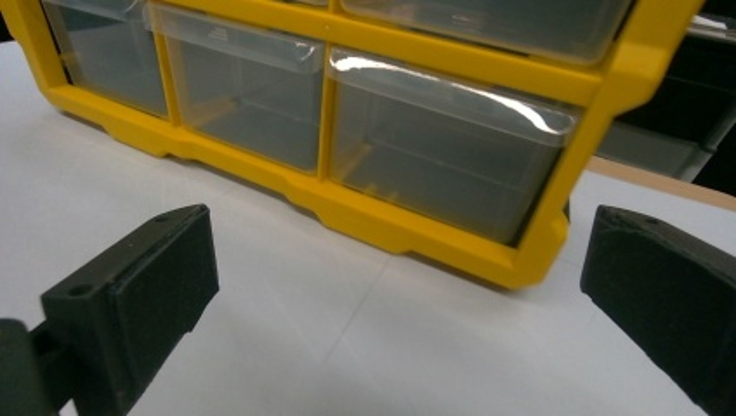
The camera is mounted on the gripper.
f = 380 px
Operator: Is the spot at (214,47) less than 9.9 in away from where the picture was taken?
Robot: Yes
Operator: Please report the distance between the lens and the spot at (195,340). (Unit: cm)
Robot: 17 cm
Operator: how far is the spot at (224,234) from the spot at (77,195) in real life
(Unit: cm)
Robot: 10 cm
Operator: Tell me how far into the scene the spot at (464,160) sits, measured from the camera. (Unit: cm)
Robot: 19 cm
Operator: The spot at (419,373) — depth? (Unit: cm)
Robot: 17 cm
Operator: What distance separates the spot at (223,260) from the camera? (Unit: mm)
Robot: 205 mm
